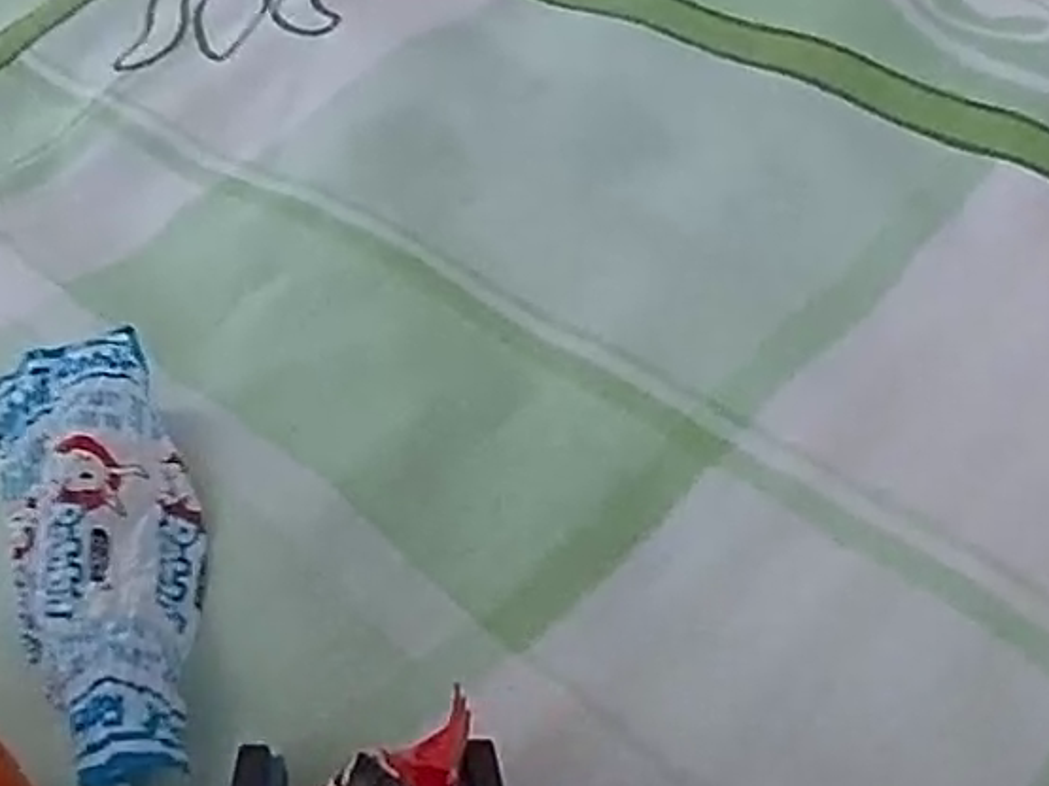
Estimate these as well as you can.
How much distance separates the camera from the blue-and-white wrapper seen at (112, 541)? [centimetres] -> 15.8cm
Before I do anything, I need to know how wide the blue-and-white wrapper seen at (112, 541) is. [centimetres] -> 2.8cm
